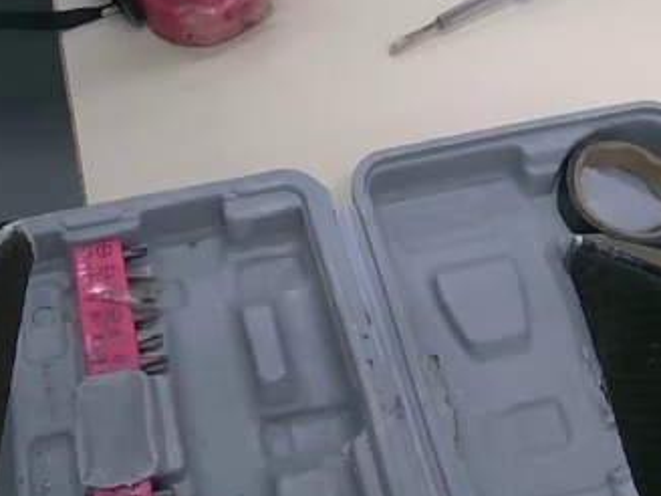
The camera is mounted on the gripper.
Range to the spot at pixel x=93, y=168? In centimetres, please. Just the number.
28.5
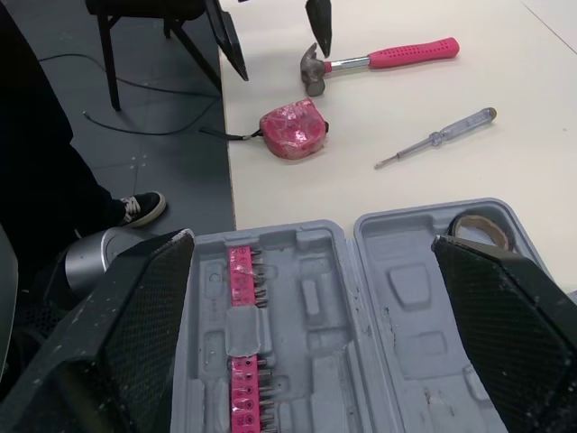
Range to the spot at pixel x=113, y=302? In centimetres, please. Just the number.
6.1
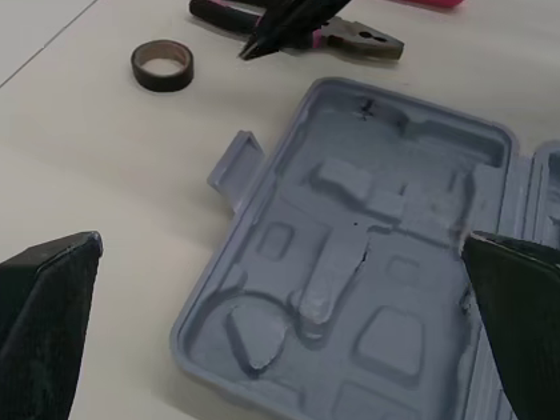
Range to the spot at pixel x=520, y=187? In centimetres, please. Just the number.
27.6
